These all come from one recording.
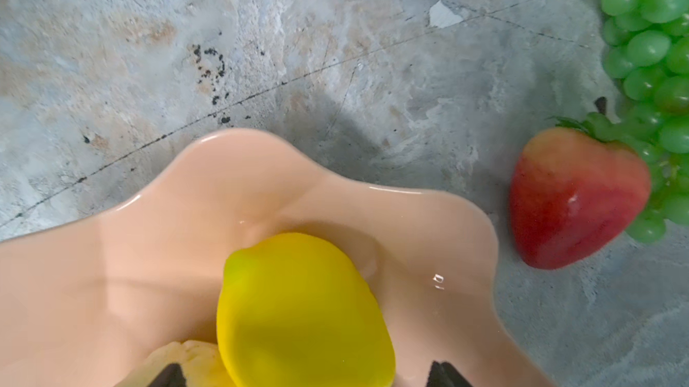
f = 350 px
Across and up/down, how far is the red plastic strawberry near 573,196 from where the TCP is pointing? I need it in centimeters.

right: 13.1; up: 0.7

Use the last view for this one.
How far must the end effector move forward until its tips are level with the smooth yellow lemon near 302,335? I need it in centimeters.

2.1

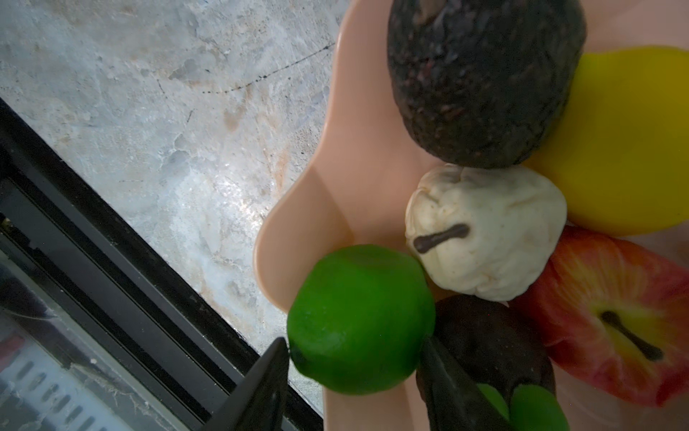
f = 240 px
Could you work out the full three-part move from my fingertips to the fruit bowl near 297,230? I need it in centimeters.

left: 2.3; up: 3.4; forward: 2.7

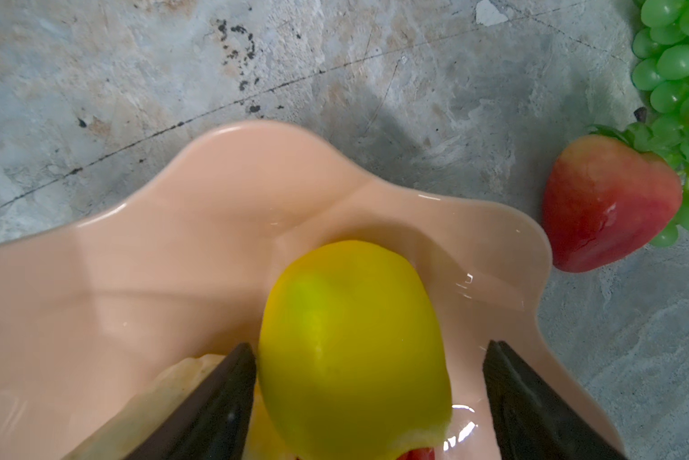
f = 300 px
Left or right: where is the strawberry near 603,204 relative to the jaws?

right

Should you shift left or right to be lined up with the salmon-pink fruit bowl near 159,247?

left

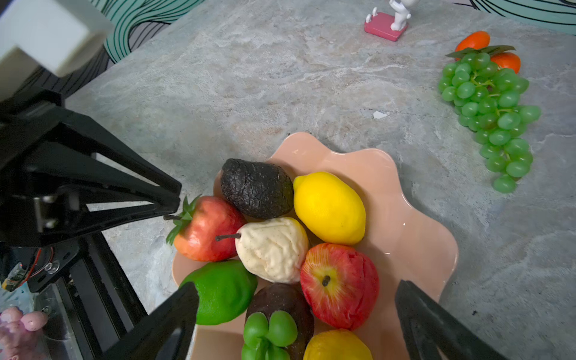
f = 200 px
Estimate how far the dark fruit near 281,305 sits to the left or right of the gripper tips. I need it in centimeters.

left: 1.1

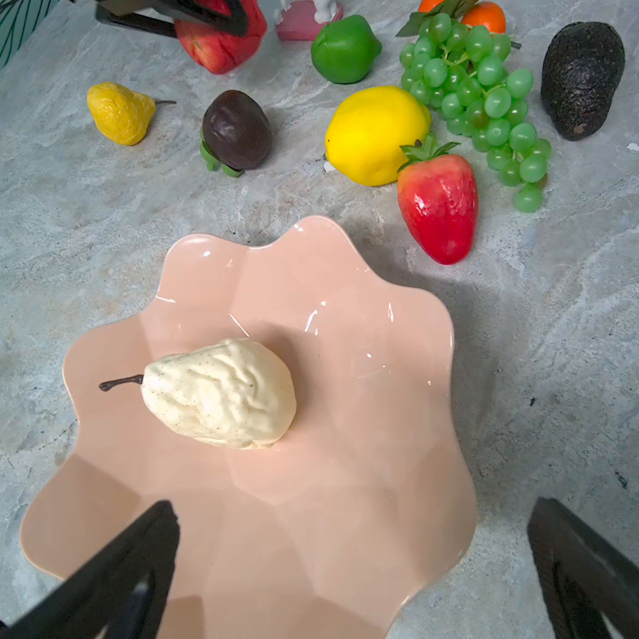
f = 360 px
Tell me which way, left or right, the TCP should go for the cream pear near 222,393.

left

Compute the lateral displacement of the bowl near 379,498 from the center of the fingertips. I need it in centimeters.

right: 1.7

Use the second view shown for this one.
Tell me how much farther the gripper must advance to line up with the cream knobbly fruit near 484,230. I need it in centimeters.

0.9

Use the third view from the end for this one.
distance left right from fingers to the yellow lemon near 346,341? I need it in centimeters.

left: 0.6

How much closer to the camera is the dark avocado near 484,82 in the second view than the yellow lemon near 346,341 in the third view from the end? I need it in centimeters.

2.9

